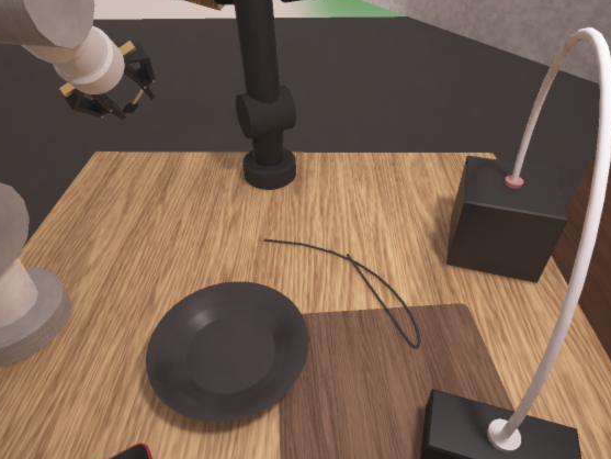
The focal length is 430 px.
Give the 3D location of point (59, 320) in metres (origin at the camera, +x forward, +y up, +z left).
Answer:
(0.486, -0.101, 0.275)

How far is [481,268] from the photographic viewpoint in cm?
54.7

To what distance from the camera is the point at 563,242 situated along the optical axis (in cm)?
87.3

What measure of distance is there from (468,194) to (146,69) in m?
0.451

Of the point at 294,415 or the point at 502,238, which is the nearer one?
the point at 294,415

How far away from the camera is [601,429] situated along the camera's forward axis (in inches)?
15.98

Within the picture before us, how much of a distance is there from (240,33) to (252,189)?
9.13 inches

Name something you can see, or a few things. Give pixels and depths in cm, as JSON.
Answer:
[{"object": "plate", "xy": [227, 351], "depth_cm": 46.5}]

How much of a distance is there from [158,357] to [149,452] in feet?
0.294

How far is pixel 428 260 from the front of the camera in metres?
0.570

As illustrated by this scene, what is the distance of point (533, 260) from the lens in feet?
1.690

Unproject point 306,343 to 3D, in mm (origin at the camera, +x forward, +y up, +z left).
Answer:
(451, -117, -1)

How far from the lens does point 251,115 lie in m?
0.605

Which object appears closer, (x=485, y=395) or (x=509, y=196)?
(x=485, y=395)

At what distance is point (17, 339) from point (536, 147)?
261.8 centimetres

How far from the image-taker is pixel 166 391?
1.366ft

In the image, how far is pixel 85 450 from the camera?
396mm
